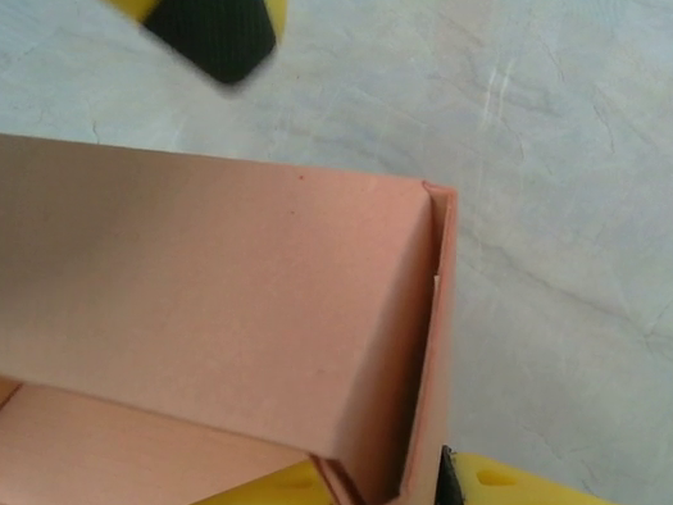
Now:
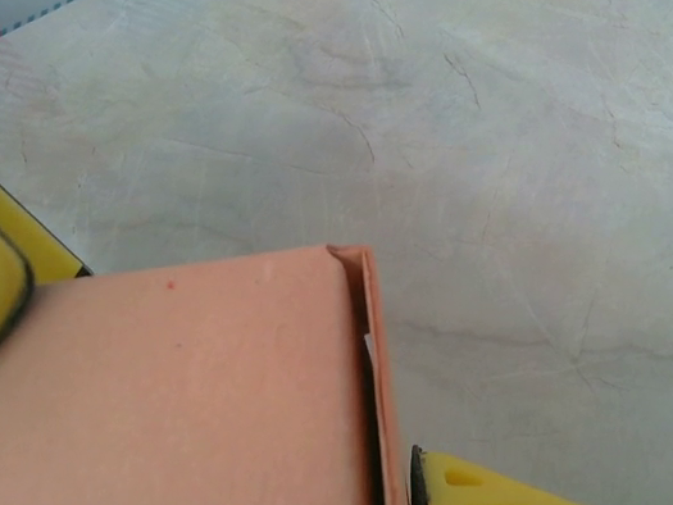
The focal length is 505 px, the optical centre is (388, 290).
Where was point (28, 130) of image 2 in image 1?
hidden
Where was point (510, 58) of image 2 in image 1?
[646, 125]
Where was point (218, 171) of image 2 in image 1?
[398, 125]
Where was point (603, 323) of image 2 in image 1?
[672, 320]
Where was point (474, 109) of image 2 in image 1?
[609, 151]
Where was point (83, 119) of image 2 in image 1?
[291, 51]
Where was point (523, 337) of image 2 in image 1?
[612, 310]
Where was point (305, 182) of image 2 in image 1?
[467, 156]
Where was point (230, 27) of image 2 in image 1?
[421, 24]
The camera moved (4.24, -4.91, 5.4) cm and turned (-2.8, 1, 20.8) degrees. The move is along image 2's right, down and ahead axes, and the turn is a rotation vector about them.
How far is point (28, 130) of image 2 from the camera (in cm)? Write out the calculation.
Match in image 1: hidden, so can't triangulate
Depth ≈ 28.9 cm
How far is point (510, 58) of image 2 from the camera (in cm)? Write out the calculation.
Match in image 1: (646, 125)
Lens distortion: small
Corrected for the turn = (646, 125) rotated by (2.8, -1, -20.8) degrees = (560, 18)
Disparity in x = 560 - 510 = 50 px
Pixels from centre = 560 - 388 = 172 px
Depth = (focal length · move right - pixels from centre · move ahead) / disparity = (505 · 4.24 - 172 · 5.4) / 50 = (2141.2 - 928.8) / 50 = 1212.4 / 50 = 24.2 cm
